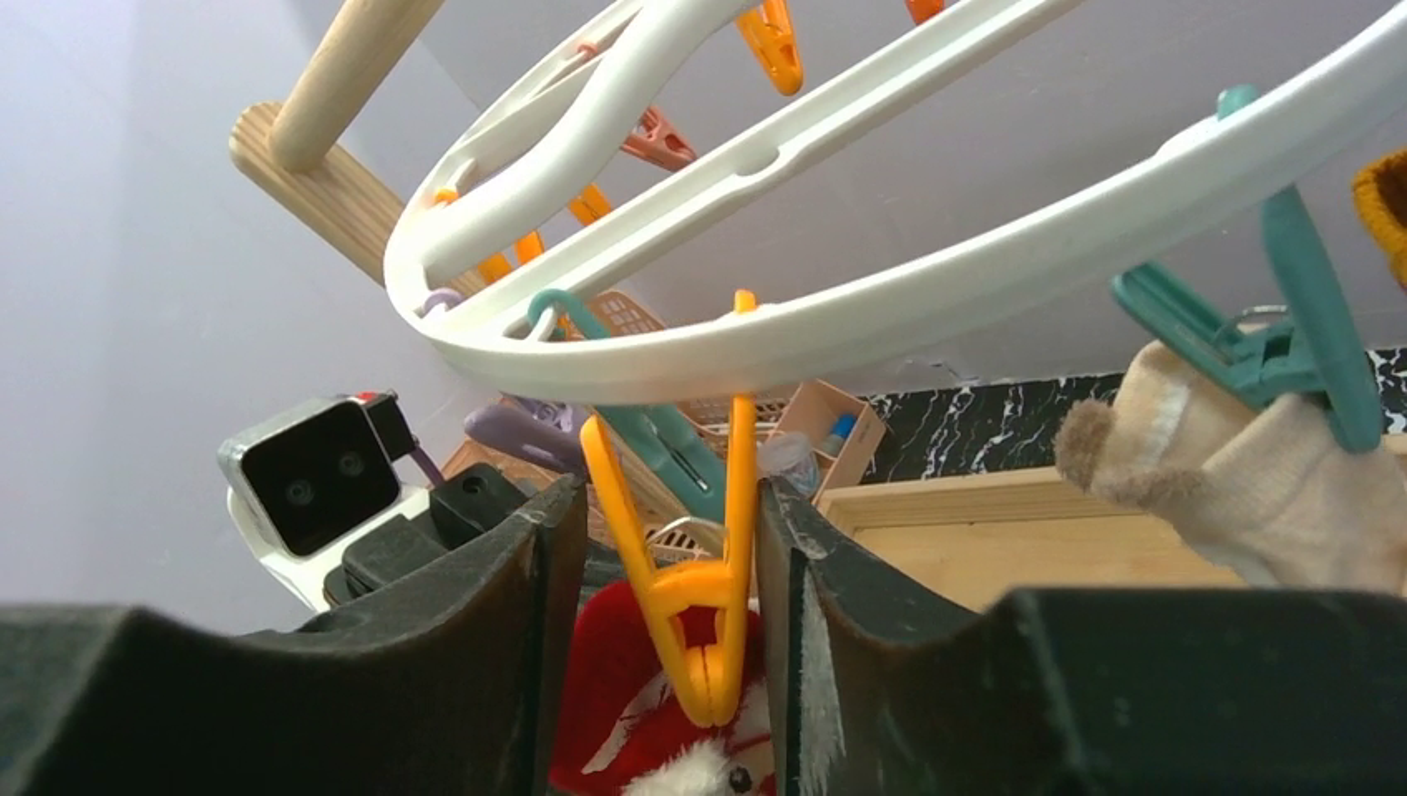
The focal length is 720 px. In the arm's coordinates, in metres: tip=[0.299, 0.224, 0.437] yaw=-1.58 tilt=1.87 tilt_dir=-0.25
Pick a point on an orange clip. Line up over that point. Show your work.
Orange clip: at (696, 584)
Where the gripper would land: (666, 490)
Error right in the image ≈ 0.001 m
Error up in the image ≈ -0.021 m
Image right, in the arm's axes = (cos(yaw), sin(yaw)) = (cos(-1.58), sin(-1.58)) = (-0.009, -1.000)
Image up, in the arm's axes = (-sin(yaw), cos(yaw)) = (1.000, -0.009)
Move = error right * image right + error up * image up = 0.001 * (-0.009, -1.000) + (-0.021) * (1.000, -0.009) = (-0.021, -0.001) m
Target = tip + move = (0.299, 0.224) + (-0.021, -0.001) = (0.278, 0.223) m
Distance to move = sqrt((-0.021)^2 + (-0.001)^2) = 0.021 m
Lined up already (within 0.02 m)? 0.021 >= 0.02, so no
